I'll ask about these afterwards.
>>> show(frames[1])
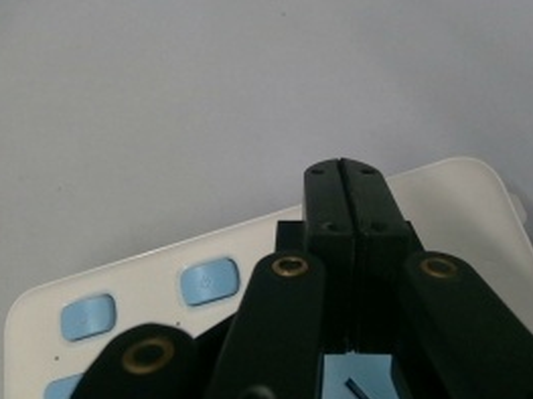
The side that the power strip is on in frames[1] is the left.
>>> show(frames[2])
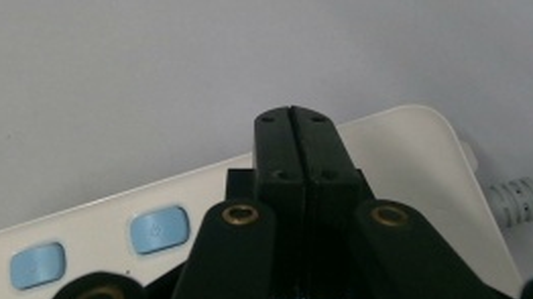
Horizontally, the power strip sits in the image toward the left.
